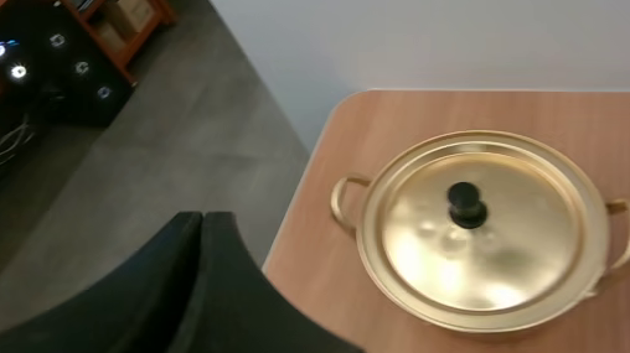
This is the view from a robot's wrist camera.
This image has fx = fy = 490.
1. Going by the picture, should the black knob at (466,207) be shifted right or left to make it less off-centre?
left
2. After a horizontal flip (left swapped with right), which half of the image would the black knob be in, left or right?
left
